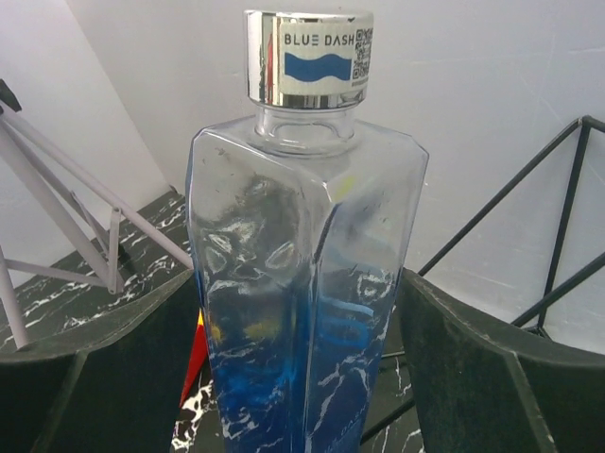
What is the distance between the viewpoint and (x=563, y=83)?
0.226 meters

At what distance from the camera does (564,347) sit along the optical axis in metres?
0.076

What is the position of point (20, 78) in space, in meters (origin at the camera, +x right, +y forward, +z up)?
(-0.484, 0.627, 0.260)

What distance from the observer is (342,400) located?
0.138 m

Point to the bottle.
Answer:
(302,284)

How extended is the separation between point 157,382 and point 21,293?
0.705 meters

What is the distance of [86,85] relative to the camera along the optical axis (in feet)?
2.289

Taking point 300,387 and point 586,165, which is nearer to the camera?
point 300,387

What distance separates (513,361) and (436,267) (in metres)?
0.342

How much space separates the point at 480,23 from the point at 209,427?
0.395m

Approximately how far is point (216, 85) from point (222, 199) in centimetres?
44.0

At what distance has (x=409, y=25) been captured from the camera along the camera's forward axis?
27.0 cm

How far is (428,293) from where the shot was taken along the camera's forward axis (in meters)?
0.113

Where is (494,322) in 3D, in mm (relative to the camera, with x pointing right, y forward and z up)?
(48, 92, -23)

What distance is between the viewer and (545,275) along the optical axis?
30.6cm

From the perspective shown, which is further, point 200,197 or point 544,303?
point 544,303

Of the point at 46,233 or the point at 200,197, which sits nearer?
the point at 200,197

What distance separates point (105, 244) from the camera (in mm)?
599
